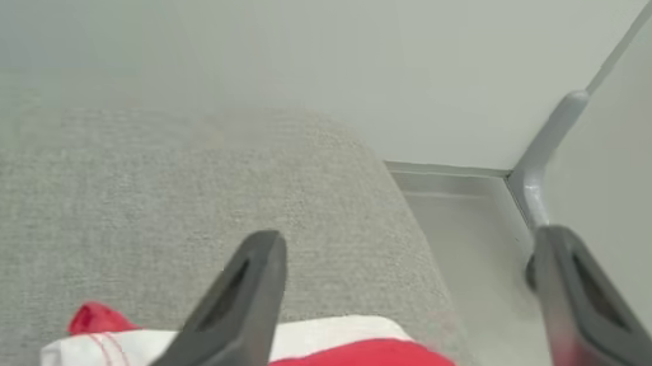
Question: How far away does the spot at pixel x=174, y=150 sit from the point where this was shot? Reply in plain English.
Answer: Looking through the camera, the spot at pixel x=174, y=150 is about 13.8 inches away.

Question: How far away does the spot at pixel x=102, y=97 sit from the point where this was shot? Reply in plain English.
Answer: Looking through the camera, the spot at pixel x=102, y=97 is about 14.2 inches away.

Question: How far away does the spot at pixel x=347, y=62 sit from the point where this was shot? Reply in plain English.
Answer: Looking through the camera, the spot at pixel x=347, y=62 is about 29.6 inches away.

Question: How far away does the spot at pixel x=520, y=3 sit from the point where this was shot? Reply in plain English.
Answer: Looking through the camera, the spot at pixel x=520, y=3 is about 28.6 inches away.

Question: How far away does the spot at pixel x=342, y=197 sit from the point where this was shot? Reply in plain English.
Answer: Looking through the camera, the spot at pixel x=342, y=197 is about 14.9 inches away.

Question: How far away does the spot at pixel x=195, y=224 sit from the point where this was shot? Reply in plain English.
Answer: Looking through the camera, the spot at pixel x=195, y=224 is about 12.6 inches away.

